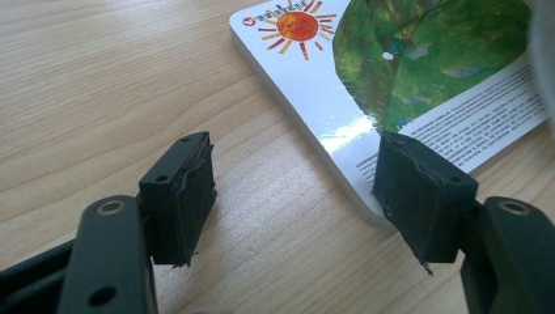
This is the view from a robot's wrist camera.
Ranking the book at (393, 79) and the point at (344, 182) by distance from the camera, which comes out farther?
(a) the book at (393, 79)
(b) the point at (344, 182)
(a) the book at (393, 79)
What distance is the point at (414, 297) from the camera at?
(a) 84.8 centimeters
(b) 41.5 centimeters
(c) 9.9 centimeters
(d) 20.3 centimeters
(c) 9.9 centimeters
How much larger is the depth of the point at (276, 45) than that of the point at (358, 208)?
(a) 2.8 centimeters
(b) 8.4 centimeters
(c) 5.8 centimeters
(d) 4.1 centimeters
(a) 2.8 centimeters
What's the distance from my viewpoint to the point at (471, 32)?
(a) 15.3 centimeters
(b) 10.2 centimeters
(a) 15.3 centimeters
